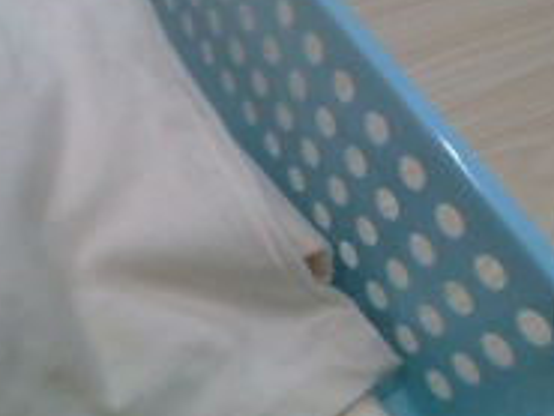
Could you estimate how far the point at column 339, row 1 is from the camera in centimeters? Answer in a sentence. I'd say 17.4 cm.
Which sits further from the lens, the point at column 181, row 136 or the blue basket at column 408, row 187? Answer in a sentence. The point at column 181, row 136 is the more distant one.
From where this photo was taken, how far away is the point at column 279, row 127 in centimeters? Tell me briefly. Close to 21.2 cm.
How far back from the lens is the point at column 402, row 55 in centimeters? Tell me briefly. Around 28.7 cm.
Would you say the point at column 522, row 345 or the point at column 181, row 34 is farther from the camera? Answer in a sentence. That would be the point at column 181, row 34.
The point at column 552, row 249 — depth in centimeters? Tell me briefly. Looks like 14.9 cm.
